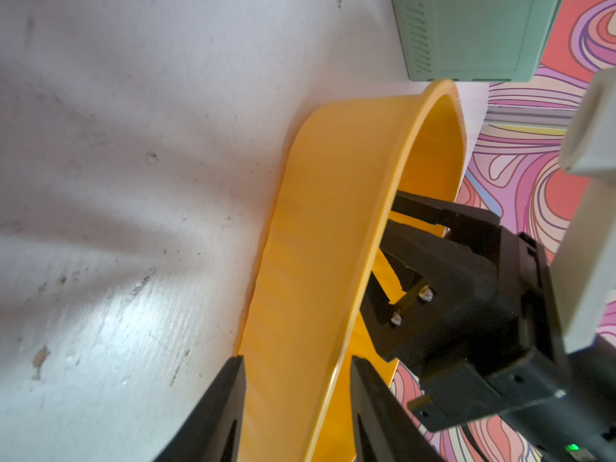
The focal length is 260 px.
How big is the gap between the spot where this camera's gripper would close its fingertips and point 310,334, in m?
0.020

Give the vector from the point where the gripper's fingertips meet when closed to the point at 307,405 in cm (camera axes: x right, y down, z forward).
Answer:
(0.4, 2.1, 1.6)

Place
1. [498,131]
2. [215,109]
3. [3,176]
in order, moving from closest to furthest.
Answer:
1. [3,176]
2. [215,109]
3. [498,131]

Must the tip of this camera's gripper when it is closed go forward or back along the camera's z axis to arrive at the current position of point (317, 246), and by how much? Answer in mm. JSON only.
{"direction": "forward", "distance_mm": 20}

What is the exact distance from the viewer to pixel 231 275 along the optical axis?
0.436 feet

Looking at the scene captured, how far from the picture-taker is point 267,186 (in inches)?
5.28

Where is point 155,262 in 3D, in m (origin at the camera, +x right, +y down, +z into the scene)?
(-0.060, 0.011, 0.098)

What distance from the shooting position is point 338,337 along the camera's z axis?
104mm

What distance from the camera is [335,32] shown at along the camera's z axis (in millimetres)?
140

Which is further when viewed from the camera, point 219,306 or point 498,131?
point 498,131

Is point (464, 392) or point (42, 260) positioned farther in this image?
point (464, 392)

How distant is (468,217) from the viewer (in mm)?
162

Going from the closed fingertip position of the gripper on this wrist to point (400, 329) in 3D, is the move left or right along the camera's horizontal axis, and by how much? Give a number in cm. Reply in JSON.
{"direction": "right", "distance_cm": 5.4}

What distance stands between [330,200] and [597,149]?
0.103 meters

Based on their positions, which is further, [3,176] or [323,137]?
[323,137]

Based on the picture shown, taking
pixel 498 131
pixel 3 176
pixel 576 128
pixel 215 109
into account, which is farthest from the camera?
pixel 498 131

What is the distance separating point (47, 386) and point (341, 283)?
0.348 feet

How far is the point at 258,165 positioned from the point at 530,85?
776mm

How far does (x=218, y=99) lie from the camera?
0.321ft

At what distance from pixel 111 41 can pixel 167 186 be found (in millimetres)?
42

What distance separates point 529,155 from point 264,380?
87.0 centimetres

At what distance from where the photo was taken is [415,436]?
0.205ft

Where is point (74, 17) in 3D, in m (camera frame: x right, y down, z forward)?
(-0.059, -0.051, 0.062)

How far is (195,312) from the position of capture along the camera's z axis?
0.398 feet

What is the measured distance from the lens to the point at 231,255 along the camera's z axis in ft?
0.423

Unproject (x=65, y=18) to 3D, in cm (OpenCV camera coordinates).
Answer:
(-6.1, -5.0, 6.1)

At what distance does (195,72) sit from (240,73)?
0.020 m
